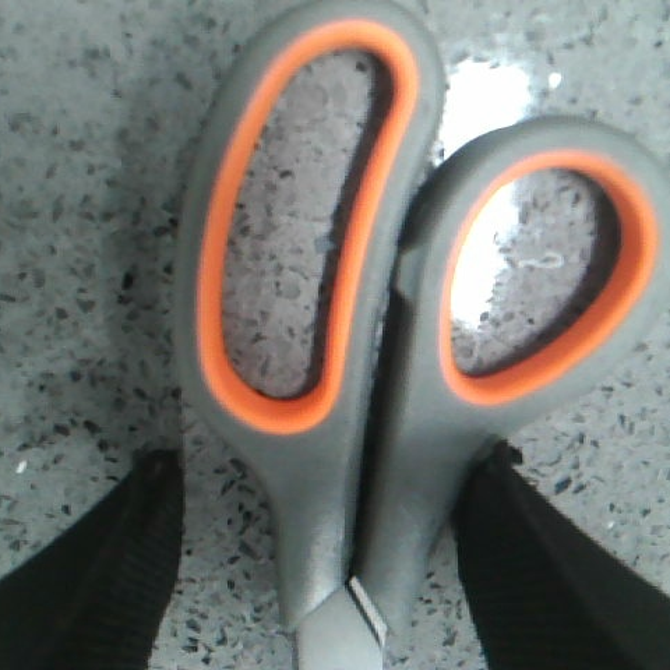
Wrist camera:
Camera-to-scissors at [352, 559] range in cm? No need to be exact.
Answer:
The estimated depth of the scissors at [352, 559] from the camera is 12cm.
